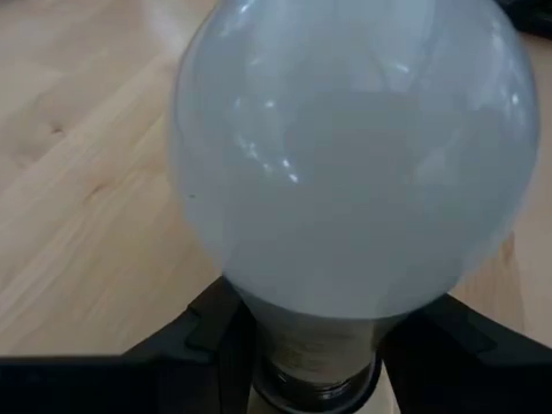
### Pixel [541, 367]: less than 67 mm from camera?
yes

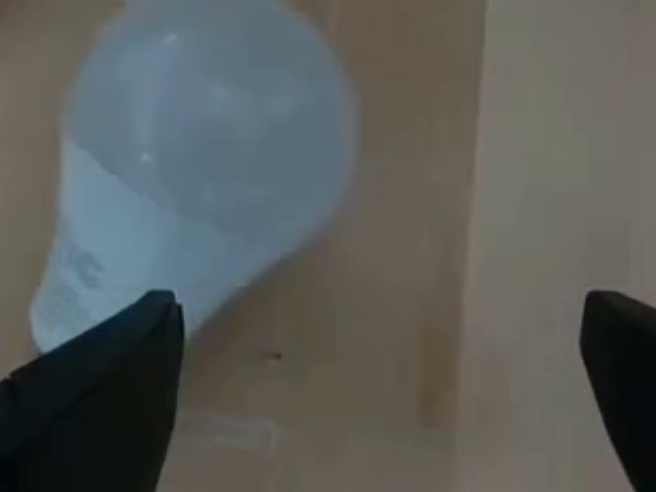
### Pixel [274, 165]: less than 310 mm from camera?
yes

